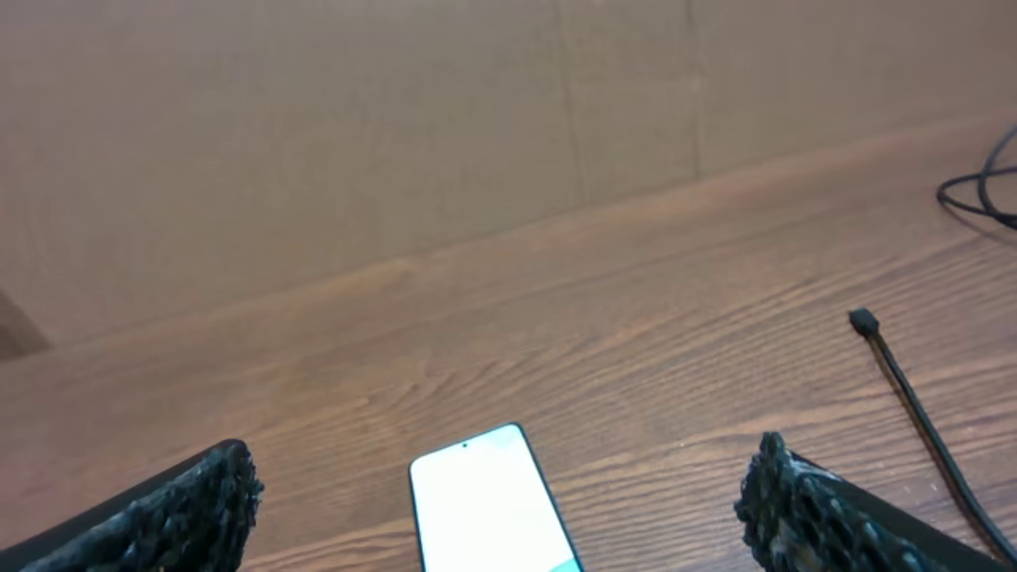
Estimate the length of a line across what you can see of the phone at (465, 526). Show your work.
Real size: about 7.5 cm
Edge pixels: (419, 544), (550, 495)
Size in the image = sqrt((550 - 419)^2 + (544 - 495)^2) = 140 px
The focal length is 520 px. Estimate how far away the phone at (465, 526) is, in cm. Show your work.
Distance = focal length * real size / size in the image = 520 * 7.5 / 140 = 27.9 cm
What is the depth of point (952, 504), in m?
0.240
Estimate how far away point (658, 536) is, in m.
0.258
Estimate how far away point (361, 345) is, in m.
0.477
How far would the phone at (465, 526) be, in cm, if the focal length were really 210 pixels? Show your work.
Distance = focal length * real size / size in the image = 210 * 7.5 / 140 = 11.2 cm
